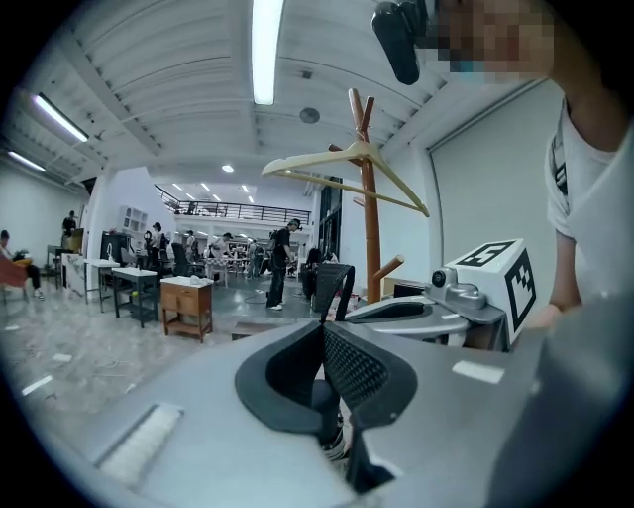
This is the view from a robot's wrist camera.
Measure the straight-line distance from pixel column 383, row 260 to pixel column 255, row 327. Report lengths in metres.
1.97 metres.
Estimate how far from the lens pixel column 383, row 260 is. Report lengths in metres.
1.96 metres.
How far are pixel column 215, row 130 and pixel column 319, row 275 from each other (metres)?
2.71 metres.
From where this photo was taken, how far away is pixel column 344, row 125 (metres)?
1.56 metres.
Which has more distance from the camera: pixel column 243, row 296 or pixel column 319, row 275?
Pixel column 243, row 296.
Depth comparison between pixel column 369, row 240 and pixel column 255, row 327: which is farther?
Pixel column 255, row 327.
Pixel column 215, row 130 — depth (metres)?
1.49 metres.
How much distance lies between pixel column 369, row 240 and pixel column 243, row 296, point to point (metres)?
3.31 metres.
